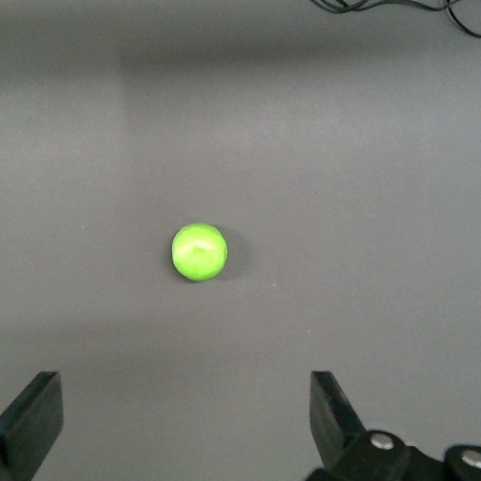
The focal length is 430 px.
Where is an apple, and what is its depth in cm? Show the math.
Location: (199, 250)
Endpoints: (199, 222), (199, 281)
Size in pixels = 281 - 222 = 59 px
Actual size ≈ 7.7 cm
Distance from the camera = focal length * actual size / size in pixels = 430 * 7.7 / 59 = 56.1 cm
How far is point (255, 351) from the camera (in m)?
0.638
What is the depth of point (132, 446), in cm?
65.9
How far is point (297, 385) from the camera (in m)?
0.643
